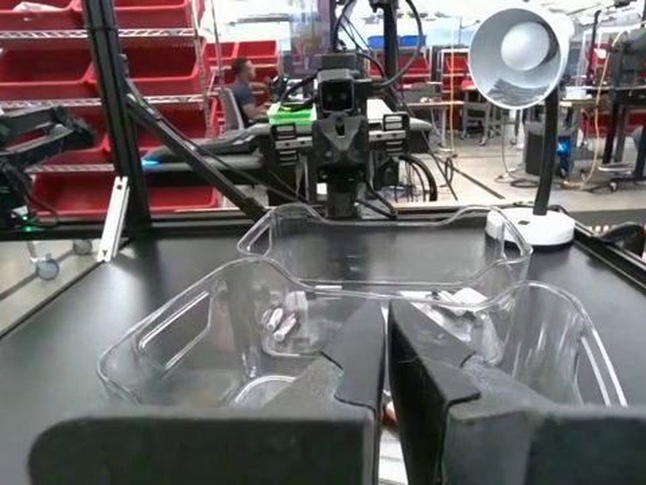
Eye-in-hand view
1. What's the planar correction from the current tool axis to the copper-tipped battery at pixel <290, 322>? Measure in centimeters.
5.5 cm to the left; 13.6 cm down
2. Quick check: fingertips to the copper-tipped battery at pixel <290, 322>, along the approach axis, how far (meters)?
0.226 m
